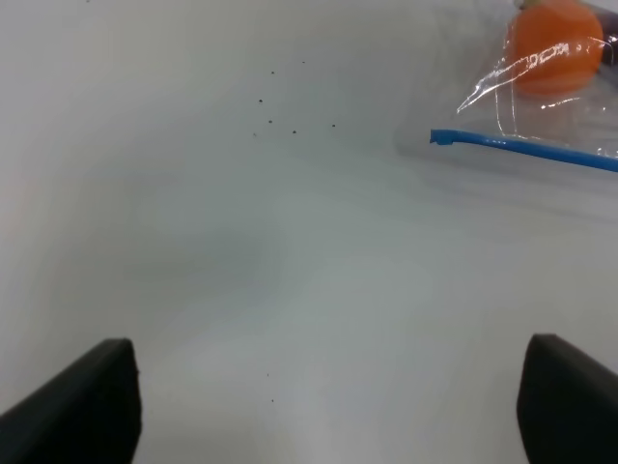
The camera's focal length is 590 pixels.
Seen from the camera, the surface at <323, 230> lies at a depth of forty-four centimetres.
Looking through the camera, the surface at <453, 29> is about fifty-seven centimetres away.
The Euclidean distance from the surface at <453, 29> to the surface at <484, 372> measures thirty-five centimetres.
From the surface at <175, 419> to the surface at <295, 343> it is nine centimetres.
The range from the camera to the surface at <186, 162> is forty-nine centimetres.
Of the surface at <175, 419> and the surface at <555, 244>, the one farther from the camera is the surface at <555, 244>.
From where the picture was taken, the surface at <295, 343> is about thirty-eight centimetres away.
